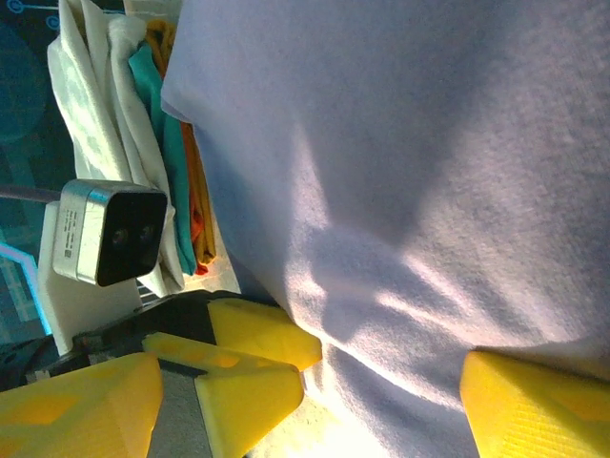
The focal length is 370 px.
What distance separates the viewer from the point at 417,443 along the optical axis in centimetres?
13.5

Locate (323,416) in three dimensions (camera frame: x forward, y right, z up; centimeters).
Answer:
(21.8, 1.0, -10.8)

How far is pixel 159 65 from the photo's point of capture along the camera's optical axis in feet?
0.900

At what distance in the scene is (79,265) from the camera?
0.151 m

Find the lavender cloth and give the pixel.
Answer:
(410, 163)

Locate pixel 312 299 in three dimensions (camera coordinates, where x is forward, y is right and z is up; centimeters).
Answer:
(15.7, 0.2, -2.8)

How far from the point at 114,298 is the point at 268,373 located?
0.306ft

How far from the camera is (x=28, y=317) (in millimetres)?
601

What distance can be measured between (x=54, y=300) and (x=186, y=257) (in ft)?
0.593

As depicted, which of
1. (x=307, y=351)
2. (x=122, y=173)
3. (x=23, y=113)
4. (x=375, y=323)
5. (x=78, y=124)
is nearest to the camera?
(x=375, y=323)

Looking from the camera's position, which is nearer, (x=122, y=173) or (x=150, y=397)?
(x=150, y=397)

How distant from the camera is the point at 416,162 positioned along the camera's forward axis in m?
0.098

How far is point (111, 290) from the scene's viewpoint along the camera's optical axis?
180 millimetres

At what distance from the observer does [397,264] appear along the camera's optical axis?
114 millimetres

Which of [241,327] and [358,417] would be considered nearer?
[358,417]

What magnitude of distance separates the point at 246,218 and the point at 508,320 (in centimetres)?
12.2

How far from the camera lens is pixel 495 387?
79 mm

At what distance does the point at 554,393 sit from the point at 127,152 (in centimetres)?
29.4
